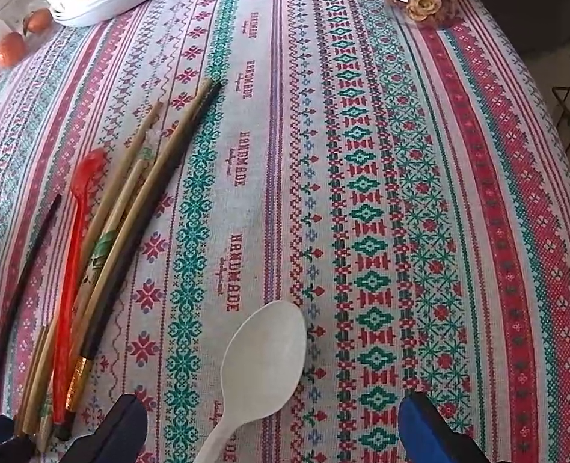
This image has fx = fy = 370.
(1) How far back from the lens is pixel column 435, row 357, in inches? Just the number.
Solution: 5.7
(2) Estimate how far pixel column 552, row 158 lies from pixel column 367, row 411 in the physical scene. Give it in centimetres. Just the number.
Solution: 17.8
